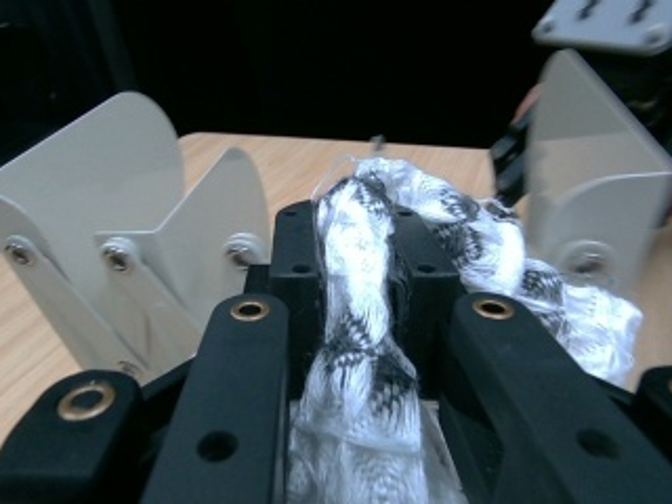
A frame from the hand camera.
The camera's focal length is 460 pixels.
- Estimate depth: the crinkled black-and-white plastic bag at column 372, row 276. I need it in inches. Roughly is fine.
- ~3 in.
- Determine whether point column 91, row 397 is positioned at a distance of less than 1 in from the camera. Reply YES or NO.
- NO.
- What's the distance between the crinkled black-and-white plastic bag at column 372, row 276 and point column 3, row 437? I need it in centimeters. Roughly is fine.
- ~30 cm.
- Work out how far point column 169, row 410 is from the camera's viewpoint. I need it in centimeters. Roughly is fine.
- ~7 cm.
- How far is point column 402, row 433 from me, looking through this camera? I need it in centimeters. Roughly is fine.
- ~7 cm.
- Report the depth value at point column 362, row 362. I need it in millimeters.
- ~79 mm.
